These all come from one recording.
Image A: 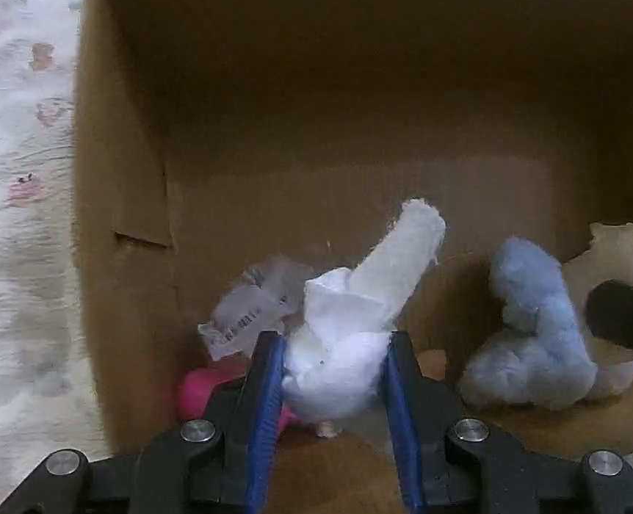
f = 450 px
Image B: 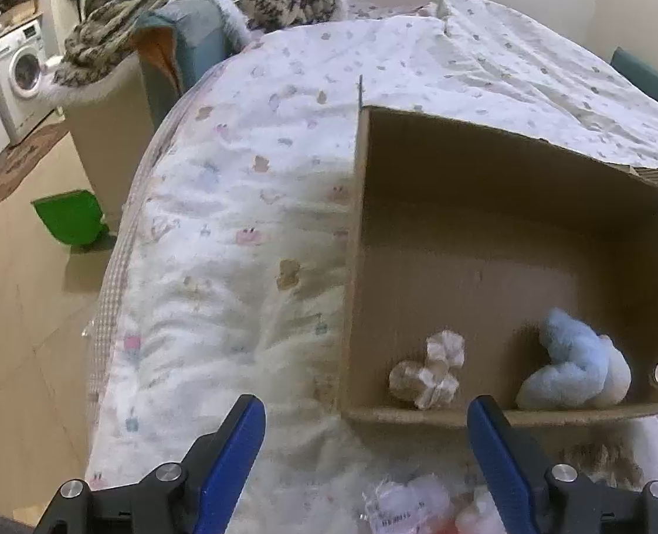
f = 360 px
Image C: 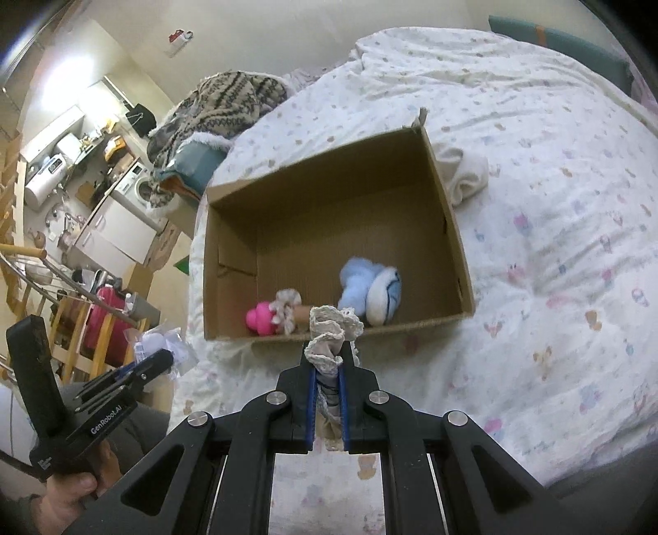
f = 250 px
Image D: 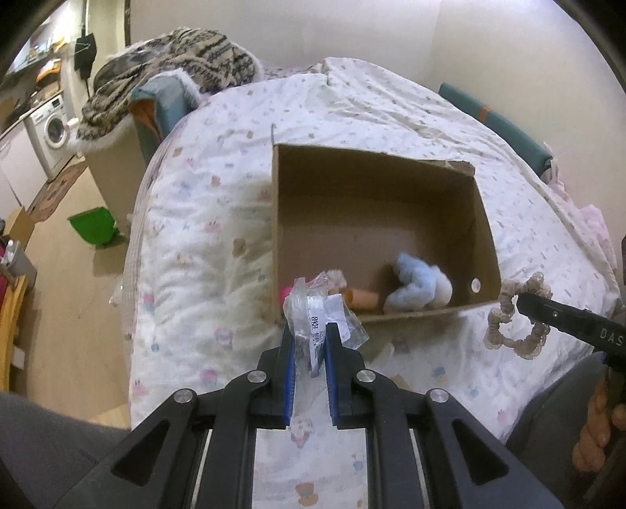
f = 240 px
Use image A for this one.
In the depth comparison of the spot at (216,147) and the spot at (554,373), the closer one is the spot at (554,373).
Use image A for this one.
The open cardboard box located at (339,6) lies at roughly 5.9 inches from the camera.
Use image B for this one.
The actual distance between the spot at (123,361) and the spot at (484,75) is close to 33.9 inches.
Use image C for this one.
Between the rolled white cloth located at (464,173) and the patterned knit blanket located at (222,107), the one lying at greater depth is the patterned knit blanket.
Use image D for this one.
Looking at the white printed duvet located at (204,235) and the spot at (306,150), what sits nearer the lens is the spot at (306,150).
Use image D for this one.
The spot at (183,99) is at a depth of 17.9 inches.
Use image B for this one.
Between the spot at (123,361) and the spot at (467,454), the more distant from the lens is the spot at (123,361).
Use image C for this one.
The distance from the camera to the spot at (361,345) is 10.9 inches.
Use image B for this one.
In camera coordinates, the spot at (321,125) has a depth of 19.3 inches.
